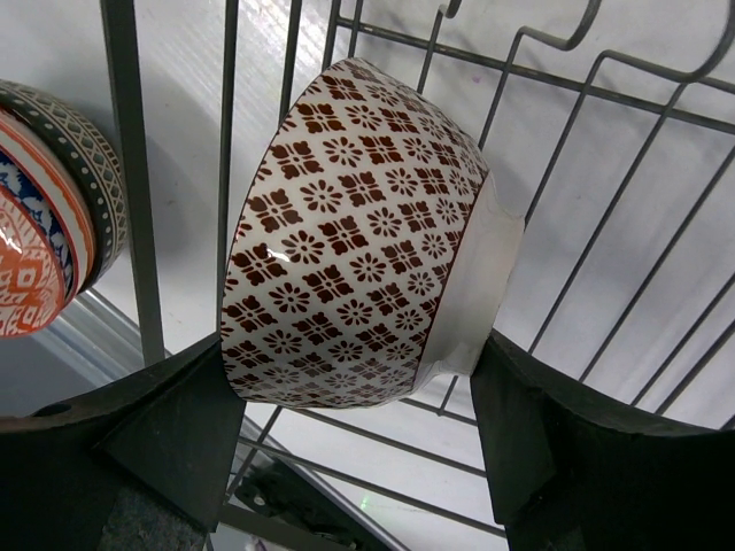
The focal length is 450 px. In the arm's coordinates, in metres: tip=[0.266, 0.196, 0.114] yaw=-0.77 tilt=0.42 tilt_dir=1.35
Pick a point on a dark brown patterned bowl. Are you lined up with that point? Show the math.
Dark brown patterned bowl: at (373, 253)
Where the gripper would land: (360, 329)
Offset right in the image ≈ 0.013 m
Offset up in the image ≈ 0.046 m
Image right, in the arm's axes = (cos(yaw), sin(yaw)) = (cos(-0.77), sin(-0.77)) = (0.718, -0.696)
Image up, in the arm's axes = (-sin(yaw), cos(yaw)) = (0.696, 0.718)
Move = offset right × image right + offset up × image up = 0.013 × (0.718, -0.696) + 0.046 × (0.696, 0.718) = (0.041, 0.024) m
Goal = tip + move = (0.266, 0.196) + (0.041, 0.024) = (0.307, 0.220) m
Distance to move = √(0.041² + 0.024²) = 0.048 m
Lined up (within 0.02 m)? 0.048 ≥ 0.02, so no
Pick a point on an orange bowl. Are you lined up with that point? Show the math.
Orange bowl: at (31, 278)
Where the gripper would land: (360, 329)
Offset right in the image ≈ -0.145 m
Offset up in the image ≈ -0.004 m
Image right, in the arm's axes = (cos(yaw), sin(yaw)) = (cos(-0.77), sin(-0.77)) = (0.718, -0.696)
Image up, in the arm's axes = (-sin(yaw), cos(yaw)) = (0.696, 0.718)
Move = offset right × image right + offset up × image up = -0.145 × (0.718, -0.696) + (-0.004) × (0.696, 0.718) = (-0.107, 0.098) m
Goal = tip + move = (0.266, 0.196) + (-0.107, 0.098) = (0.159, 0.294) m
Distance to move = √((-0.107)² + 0.098²) = 0.145 m
Lined up (within 0.02 m)? 0.145 ≥ 0.02, so no
